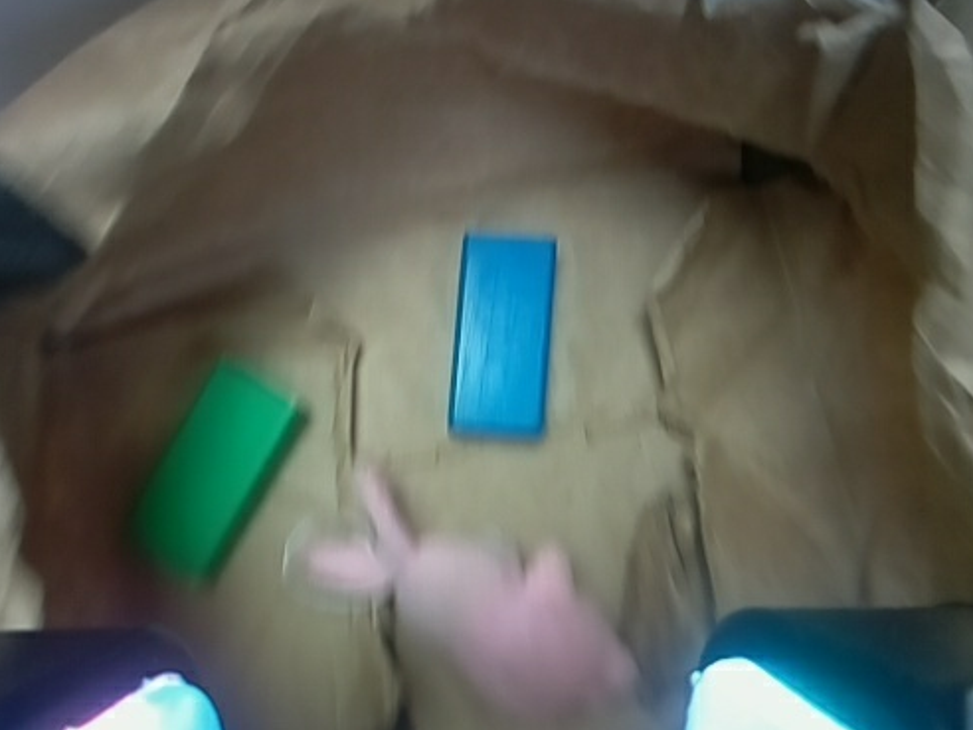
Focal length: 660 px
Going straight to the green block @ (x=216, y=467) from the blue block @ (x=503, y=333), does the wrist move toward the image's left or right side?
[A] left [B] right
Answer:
A
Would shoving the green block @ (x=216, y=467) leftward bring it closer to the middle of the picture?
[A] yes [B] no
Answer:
B
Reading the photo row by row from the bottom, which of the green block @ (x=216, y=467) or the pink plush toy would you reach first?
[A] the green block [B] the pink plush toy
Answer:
B
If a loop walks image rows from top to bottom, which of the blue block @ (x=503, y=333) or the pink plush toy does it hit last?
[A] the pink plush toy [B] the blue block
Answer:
A
